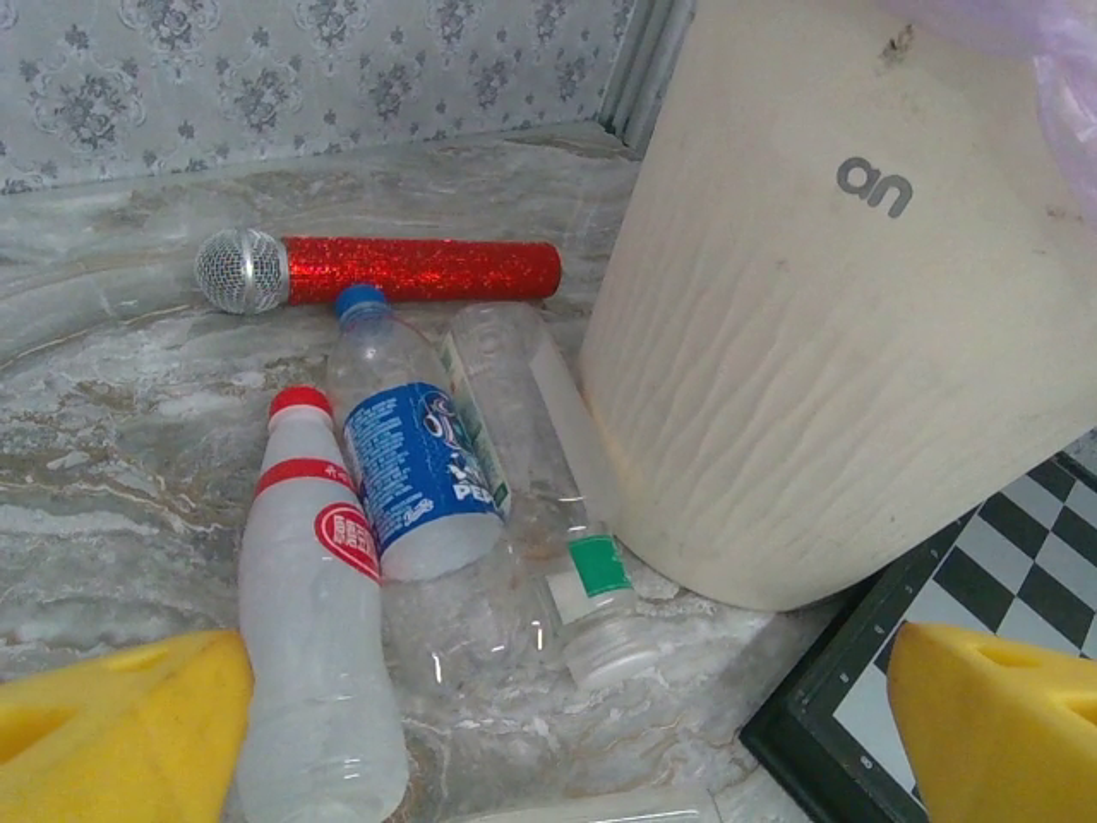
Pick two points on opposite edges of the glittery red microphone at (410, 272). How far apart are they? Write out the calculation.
Real size ≈ 23.1 cm
Opposite edges: (196, 272), (561, 272)
Apparent size = 561 − 196 = 365 px
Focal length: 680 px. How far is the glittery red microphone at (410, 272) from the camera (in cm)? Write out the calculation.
Distance = focal length × real size ÷ apparent size = 680 × 23.1 ÷ 365 = 43.0 cm
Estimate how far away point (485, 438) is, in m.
0.337
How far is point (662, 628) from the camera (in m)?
0.345
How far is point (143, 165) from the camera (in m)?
0.484
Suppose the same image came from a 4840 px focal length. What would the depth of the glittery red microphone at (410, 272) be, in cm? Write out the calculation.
Distance = focal length × real size ÷ apparent size = 4840 × 23.1 ÷ 365 = 306.3 cm
